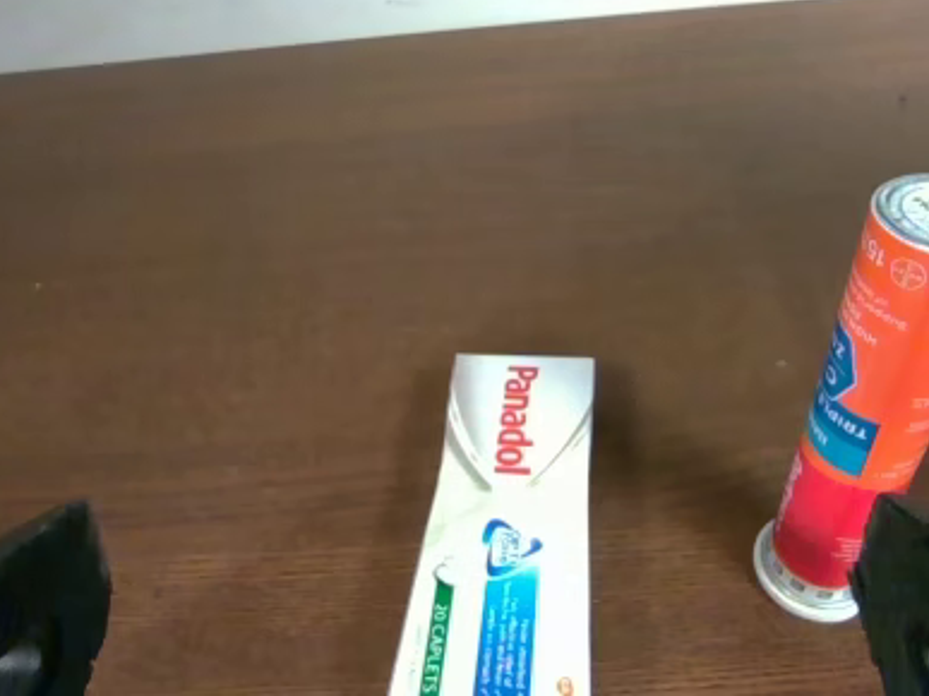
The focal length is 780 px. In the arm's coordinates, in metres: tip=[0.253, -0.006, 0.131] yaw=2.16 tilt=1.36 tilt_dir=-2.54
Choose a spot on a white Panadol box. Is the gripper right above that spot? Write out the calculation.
White Panadol box: at (507, 529)
Spot straight below the gripper: below the picture
Error right in the picture ~ -0.003 m
Error up in the picture ~ 0.077 m
Picture right, in the arm's axes = (cos(yaw), sin(yaw)) = (cos(2.16), sin(2.16)) = (-0.556, 0.831)
Picture up, in the arm's axes = (-sin(yaw), cos(yaw)) = (-0.831, -0.556)
Move = error right * picture right + error up * picture up = -0.003 * (-0.556, 0.831) + 0.077 * (-0.831, -0.556) = (-0.062, -0.045) m
Goal = tip + move = (0.253, -0.006) + (-0.062, -0.045) = (0.191, -0.051) m
Distance to move = sqrt((-0.062)**2 + (-0.045)**2) = 0.077 m
Lined up (within 0.02 m)? 0.077 >= 0.02, so no
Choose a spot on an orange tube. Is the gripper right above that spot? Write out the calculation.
Orange tube: at (896, 397)
Spot straight below the gripper: below the picture
Error right in the picture ~ 0.086 m
Error up in the picture ~ 0.060 m
Picture right, in the arm's axes = (cos(yaw), sin(yaw)) = (cos(2.16), sin(2.16)) = (-0.556, 0.831)
Picture up, in the arm's axes = (-sin(yaw), cos(yaw)) = (-0.831, -0.556)
Move = error right * picture right + error up * picture up = 0.086 * (-0.556, 0.831) + 0.060 * (-0.831, -0.556) = (-0.098, 0.038) m
Goal = tip + move = (0.253, -0.006) + (-0.098, 0.038) = (0.155, 0.032) m
Distance to move = sqrt((-0.098)**2 + 0.038**2) = 0.105 m
Lined up (within 0.02 m)? 0.105 >= 0.02, so no
